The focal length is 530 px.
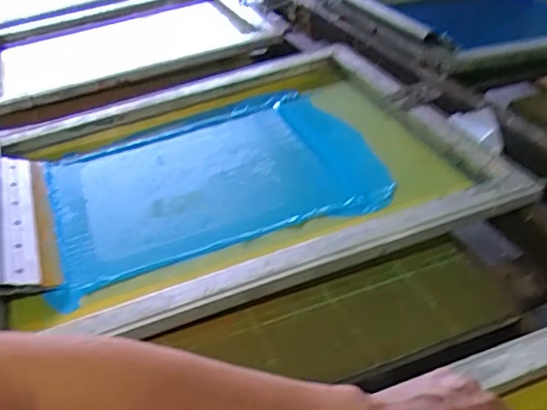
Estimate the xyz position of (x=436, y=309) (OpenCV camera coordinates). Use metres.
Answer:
(0.188, 0.122, 0.642)

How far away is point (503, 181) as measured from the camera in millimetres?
727

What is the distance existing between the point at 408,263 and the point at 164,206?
1.142 ft

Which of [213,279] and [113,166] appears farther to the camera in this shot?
[113,166]

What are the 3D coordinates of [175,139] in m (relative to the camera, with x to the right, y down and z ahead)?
(-0.173, -0.115, 0.913)

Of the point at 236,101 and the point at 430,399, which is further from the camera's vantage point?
the point at 236,101

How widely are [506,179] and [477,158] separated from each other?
0.052 metres

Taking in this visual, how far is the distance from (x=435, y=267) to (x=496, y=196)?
0.380 feet

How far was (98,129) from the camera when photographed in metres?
0.926

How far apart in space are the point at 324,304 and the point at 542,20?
47.13 inches

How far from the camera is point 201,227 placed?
2.379 feet

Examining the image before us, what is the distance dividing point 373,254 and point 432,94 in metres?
0.376

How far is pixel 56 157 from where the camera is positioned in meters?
0.891

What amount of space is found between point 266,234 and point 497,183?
1.013ft

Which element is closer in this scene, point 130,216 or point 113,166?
point 130,216

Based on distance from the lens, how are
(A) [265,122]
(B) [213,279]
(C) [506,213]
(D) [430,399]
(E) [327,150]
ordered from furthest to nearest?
(A) [265,122] → (E) [327,150] → (C) [506,213] → (B) [213,279] → (D) [430,399]

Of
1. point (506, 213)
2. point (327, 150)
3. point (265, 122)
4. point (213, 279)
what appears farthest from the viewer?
point (265, 122)

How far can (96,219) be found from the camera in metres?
0.763

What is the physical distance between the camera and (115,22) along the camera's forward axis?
1.564 m

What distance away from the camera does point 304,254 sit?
642 millimetres

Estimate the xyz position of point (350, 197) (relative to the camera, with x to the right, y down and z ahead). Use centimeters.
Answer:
(10.6, -1.0, 75.4)

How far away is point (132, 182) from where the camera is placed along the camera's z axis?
827mm

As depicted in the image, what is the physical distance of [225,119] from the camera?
3.112 feet
